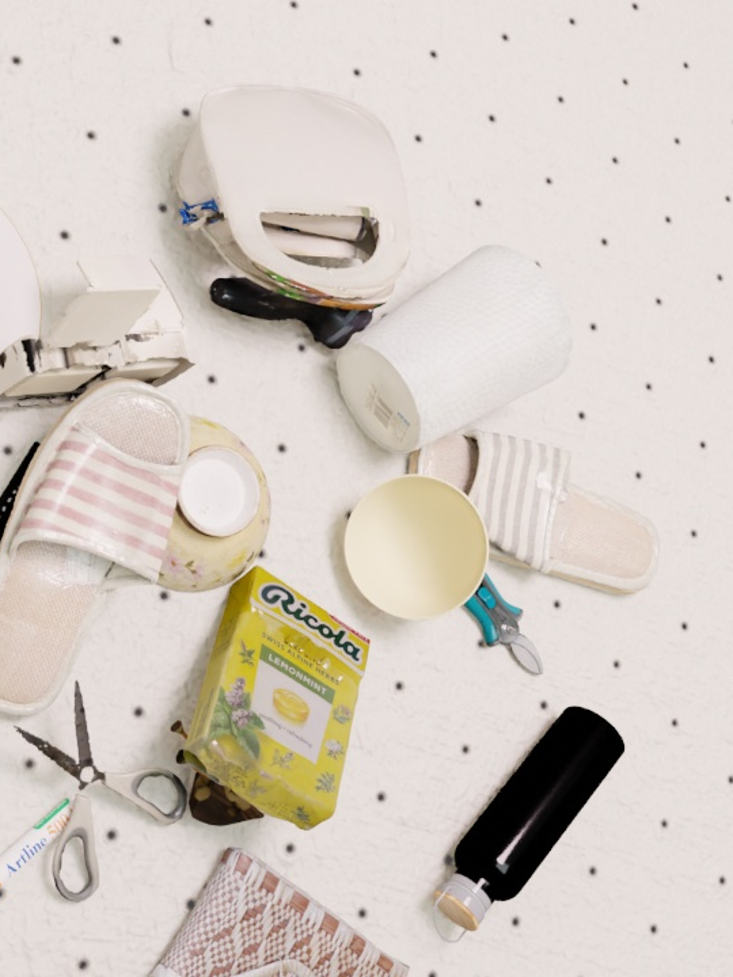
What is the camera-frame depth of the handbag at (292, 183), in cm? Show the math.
Edges: (176, 196), (406, 196)
Physical size across the line of sight ≈ 19.0 cm
Size in pixels = 406 - 176 = 230 px
Focal length ≈ 1250 px
Depth = focal length * physical size / size in pixels = 1250 * 19.0 / 230 = 103.3 cm
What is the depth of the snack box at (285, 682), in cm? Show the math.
Edges: (322, 607), (239, 810)
Physical size across the line of sight ≈ 16.6 cm
Size in pixels = sqrt((322 - 239)^2 + (810 - 607)^2) = 219 px
Depth = focal length * physical size / size in pixels = 1250 * 16.6 / 219 = 94.7 cm
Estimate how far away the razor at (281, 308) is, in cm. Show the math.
Edges: (208, 289), (366, 327)
Physical size across the line of sight ≈ 13.7 cm
Size in pixels = sqrt((366 - 208)^2 + (327 - 289)^2) = 163 px
Depth = focal length * physical size / size in pixels = 1250 * 13.7 / 163 = 105.1 cm
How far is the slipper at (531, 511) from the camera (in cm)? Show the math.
Edges: (447, 435), (635, 592)
Physical size across the line of sight ≈ 21.9 cm
Size in pixels = sqrt((635 - 447)^2 + (592 - 435)^2) = 245 px
Depth = focal length * physical size / size in pixels = 1250 * 21.9 / 245 = 111.7 cm
